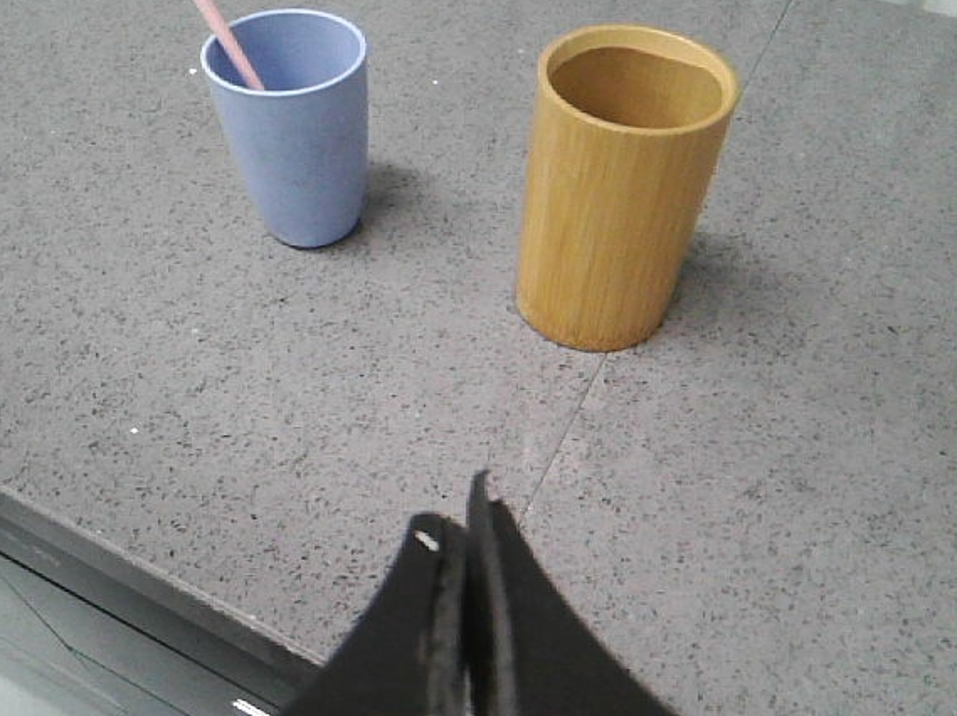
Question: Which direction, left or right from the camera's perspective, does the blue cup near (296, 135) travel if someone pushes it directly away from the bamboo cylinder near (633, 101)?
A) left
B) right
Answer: A

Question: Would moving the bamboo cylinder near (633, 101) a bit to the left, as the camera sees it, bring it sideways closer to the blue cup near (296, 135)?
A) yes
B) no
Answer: A

